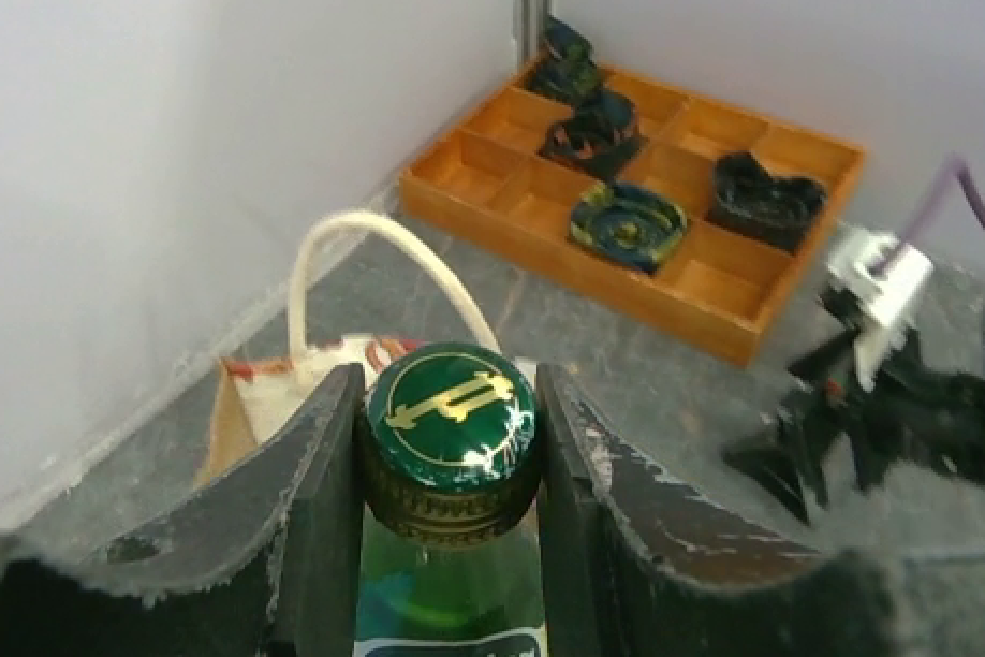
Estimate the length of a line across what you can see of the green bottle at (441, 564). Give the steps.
Physical size ≈ 1.4 cm
Endpoints: (361, 564), (539, 564)
Size in the image = 539 − 361 = 178 px
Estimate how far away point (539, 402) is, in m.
0.13
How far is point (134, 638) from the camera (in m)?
0.03
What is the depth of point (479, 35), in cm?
83.8
